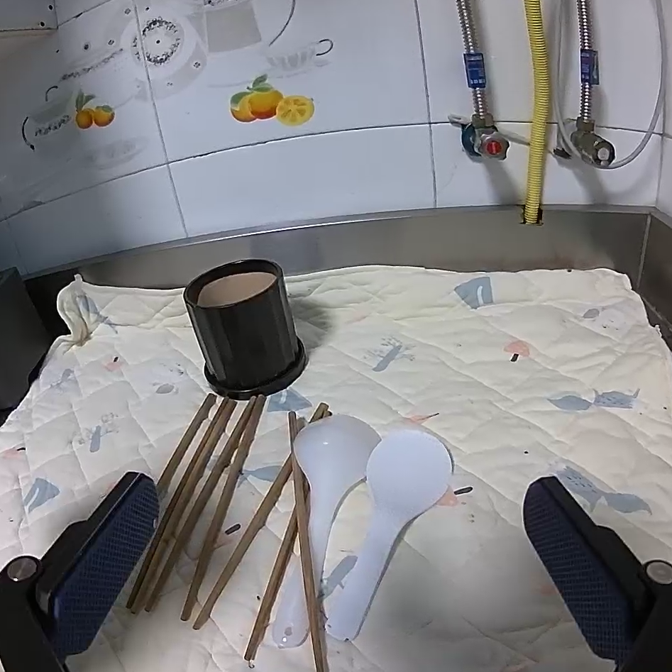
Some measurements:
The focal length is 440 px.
1. Toward which side of the image, left or right, must the quilted cream cloth at (514, 368) move to be horizontally centred?
Left
2. Pretend the robot grabs the quilted cream cloth at (514, 368) and brings it to the upright black cylindrical holder at (248, 329). Does the gripper carry it left or right in the frame?
Left
3. In terms of width, is the upright black cylindrical holder at (248, 329) smaller than 7.3cm? (yes/no)
No
